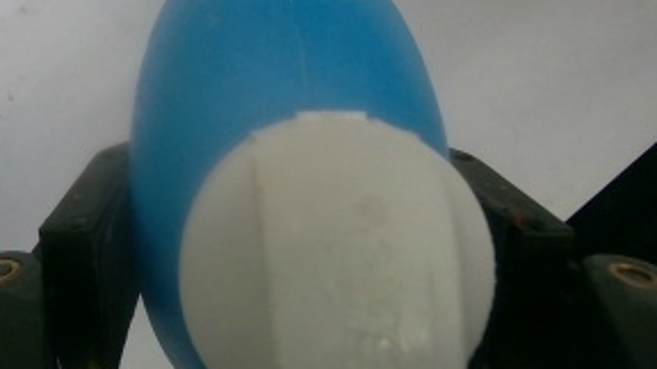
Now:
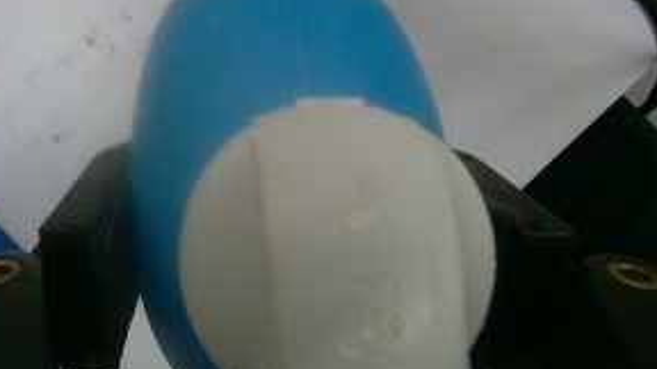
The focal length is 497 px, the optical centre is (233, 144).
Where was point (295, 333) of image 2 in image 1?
moved
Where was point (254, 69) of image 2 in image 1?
moved
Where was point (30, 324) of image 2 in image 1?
on the gripper
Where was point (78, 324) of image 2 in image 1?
on the gripper
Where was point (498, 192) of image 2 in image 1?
on the gripper
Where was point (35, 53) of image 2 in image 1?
out of view
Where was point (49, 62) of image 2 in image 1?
out of view
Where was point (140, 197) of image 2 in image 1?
on the gripper
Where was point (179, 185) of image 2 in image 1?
on the gripper
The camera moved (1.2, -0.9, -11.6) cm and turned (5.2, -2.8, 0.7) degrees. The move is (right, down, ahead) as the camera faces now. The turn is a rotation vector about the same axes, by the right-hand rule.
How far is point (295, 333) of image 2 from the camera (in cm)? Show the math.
In image 1: it moved, so can't triangulate
Depth by eye ≈ 5.2 cm
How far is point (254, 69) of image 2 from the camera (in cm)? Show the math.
In image 1: it moved, so can't triangulate
Depth by eye ≈ 7.6 cm
